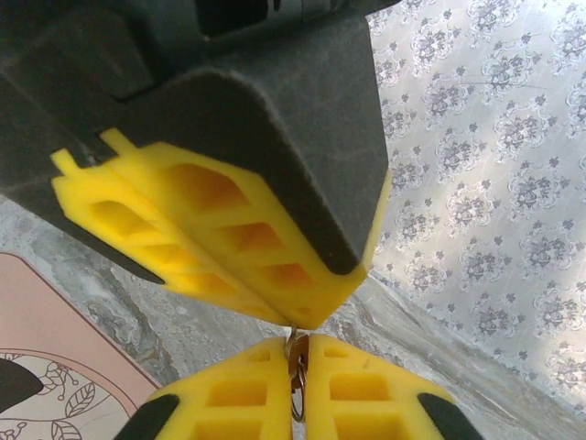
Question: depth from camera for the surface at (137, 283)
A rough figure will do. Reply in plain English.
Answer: 14in or so.

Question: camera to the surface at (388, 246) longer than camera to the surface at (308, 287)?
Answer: Yes.

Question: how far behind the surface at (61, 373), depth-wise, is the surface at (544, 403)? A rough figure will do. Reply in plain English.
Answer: Close to 12in.

